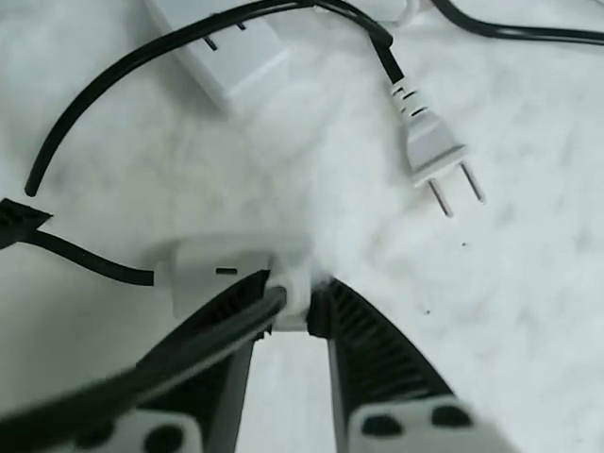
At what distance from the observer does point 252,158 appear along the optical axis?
0.451 ft

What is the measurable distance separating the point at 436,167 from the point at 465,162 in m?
0.010

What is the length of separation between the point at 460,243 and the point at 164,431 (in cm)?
10.6

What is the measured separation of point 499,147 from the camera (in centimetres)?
13.6

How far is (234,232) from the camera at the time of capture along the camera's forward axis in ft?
0.462

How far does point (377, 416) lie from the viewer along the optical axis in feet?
0.251

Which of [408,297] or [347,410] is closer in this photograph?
[347,410]

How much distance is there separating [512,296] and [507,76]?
0.071 metres

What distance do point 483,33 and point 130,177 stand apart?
11.8 centimetres

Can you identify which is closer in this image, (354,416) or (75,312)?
(354,416)

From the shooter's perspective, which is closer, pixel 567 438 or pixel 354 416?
pixel 354 416

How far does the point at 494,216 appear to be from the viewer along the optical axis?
13.9 cm

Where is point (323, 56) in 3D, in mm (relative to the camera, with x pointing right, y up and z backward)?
(8, 50, -132)

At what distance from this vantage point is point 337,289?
0.128 meters

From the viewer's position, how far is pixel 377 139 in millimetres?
136

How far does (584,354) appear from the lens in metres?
0.144

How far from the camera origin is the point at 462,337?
0.473 feet

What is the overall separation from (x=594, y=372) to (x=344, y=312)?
0.096 m

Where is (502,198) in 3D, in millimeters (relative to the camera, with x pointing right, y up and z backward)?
(66, 7, -138)

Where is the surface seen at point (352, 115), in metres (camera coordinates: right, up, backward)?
(0.018, 0.033, -0.135)

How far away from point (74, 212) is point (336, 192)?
0.276ft
